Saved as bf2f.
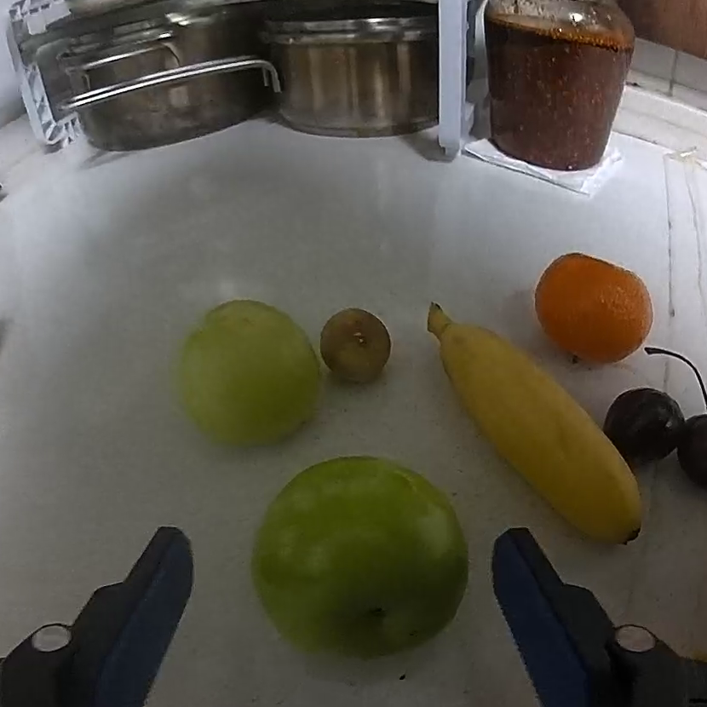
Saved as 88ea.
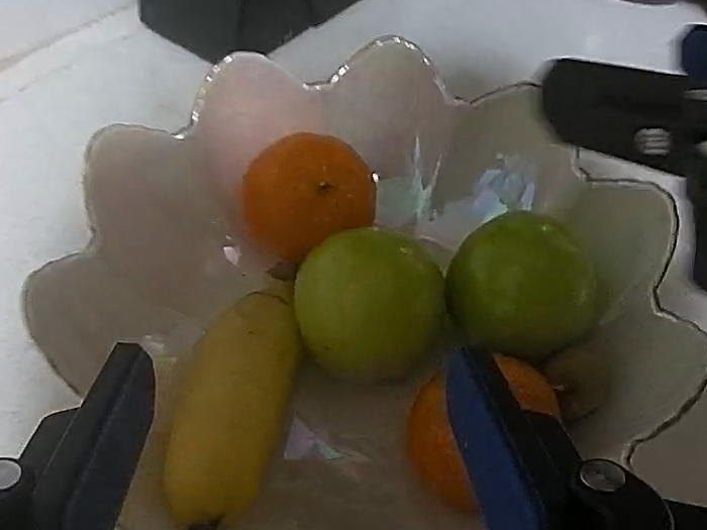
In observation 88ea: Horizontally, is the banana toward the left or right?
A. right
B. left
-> B. left
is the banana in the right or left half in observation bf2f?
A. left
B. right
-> B. right
